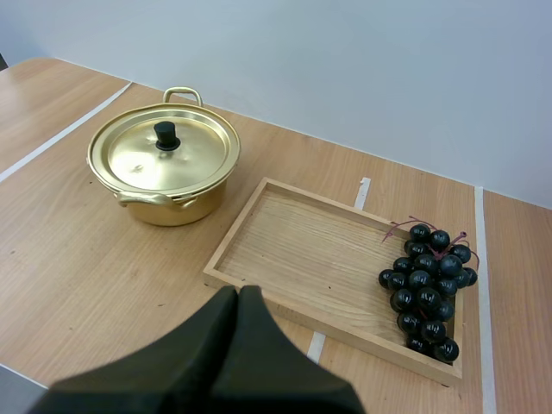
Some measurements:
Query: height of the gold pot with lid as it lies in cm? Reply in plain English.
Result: It's 10 cm tall.
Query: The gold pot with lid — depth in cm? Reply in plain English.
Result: 37 cm.
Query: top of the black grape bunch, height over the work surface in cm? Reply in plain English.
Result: It reaches 7 cm.
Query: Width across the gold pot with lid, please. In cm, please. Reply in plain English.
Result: My estimate is 17 cm.
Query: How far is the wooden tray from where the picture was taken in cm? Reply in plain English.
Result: Around 38 cm.
